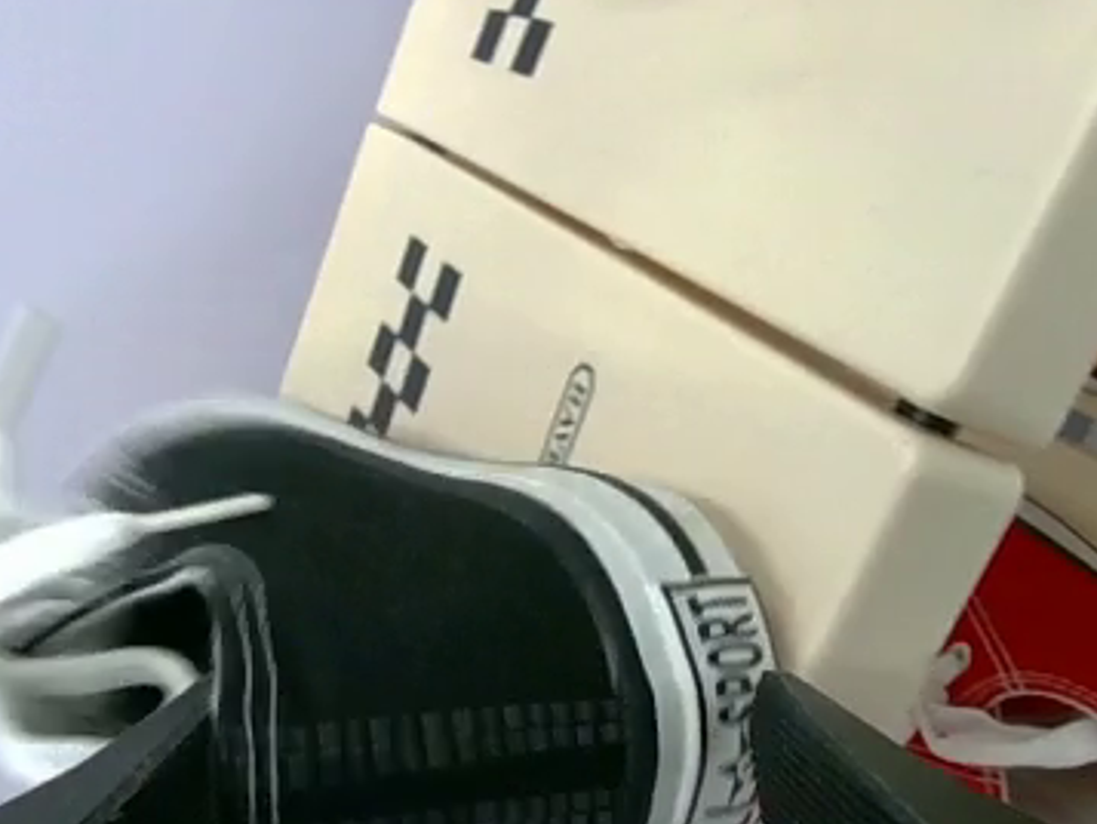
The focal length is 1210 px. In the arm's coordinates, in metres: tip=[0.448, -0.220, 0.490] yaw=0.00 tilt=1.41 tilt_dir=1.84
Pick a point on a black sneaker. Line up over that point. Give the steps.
Black sneaker: pixel (465, 702)
Going straight down, the gripper lands at: (501, 701)
Error right in the picture ≈ 0.004 m
Error up in the picture ≈ -0.002 m
Picture right, in the arm's axes = (cos(yaw), sin(yaw)) = (cos(0.00), sin(0.00)) = (1.000, 0.000)
Picture up, in the arm's axes = (-sin(yaw), cos(yaw)) = (0.000, 1.000)
Move = error right × picture right + error up × picture up = 0.004 × (1.000, 0.000) + (-0.002) × (0.000, 1.000) = (0.004, -0.002) m
Goal = tip + move = (0.448, -0.220) + (0.004, -0.002) = (0.452, -0.222) m
Length of the move = √(0.004² + (-0.002)²) = 0.004 m
Already lined up (within 0.02 m)? 0.004 < 0.02, so yes
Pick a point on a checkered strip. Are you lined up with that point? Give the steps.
Checkered strip: pixel (404, 339)
Going straight down, the gripper lands at: (501, 701)
Error right in the picture ≈ -0.117 m
Error up in the picture ≈ 0.128 m
Picture right, in the arm's axes = (cos(yaw), sin(yaw)) = (cos(0.00), sin(0.00)) = (1.000, 0.000)
Picture up, in the arm's axes = (-sin(yaw), cos(yaw)) = (0.000, 1.000)
Move = error right × picture right + error up × picture up = -0.117 × (1.000, 0.000) + 0.128 × (0.000, 1.000) = (-0.117, 0.128) m
Goal = tip + move = (0.448, -0.220) + (-0.117, 0.128) = (0.331, -0.092) m
Length of the move = √((-0.117)² + 0.128²) = 0.173 m
Lined up (within 0.02 m)? 0.173 ≥ 0.02, so no
